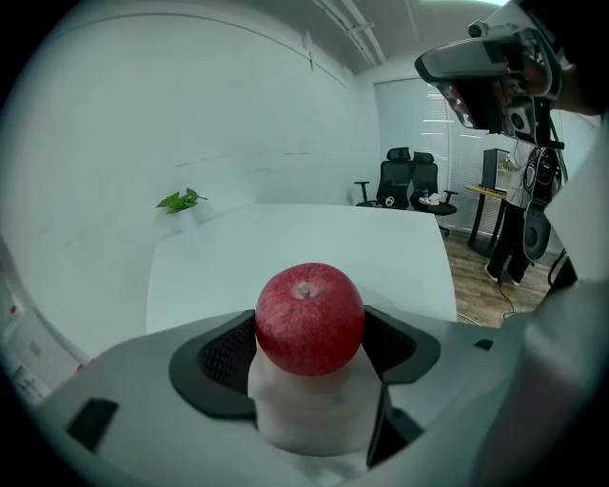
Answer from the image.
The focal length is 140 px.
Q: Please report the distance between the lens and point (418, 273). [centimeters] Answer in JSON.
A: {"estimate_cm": 16.5}
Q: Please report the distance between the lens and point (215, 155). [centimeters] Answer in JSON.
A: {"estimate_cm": 62.0}
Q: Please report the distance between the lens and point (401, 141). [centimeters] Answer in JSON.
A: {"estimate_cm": 176.3}
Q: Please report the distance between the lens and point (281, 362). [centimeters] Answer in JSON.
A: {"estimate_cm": 6.1}
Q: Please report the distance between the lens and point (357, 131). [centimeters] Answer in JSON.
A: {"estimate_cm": 183.0}
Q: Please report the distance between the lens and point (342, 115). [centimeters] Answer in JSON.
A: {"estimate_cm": 144.0}
